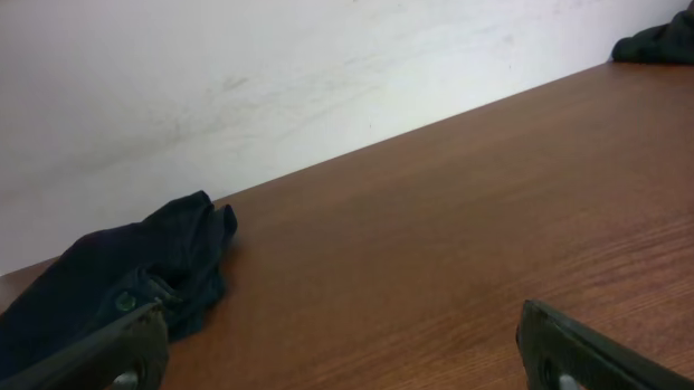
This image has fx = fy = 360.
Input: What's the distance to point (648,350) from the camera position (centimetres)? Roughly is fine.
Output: 23
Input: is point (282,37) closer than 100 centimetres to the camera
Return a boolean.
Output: True
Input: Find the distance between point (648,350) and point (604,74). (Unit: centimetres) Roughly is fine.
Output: 55
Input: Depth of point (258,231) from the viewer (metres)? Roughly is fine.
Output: 0.49
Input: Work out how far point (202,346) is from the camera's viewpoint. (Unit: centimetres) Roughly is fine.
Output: 34
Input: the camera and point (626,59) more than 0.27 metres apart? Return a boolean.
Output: True
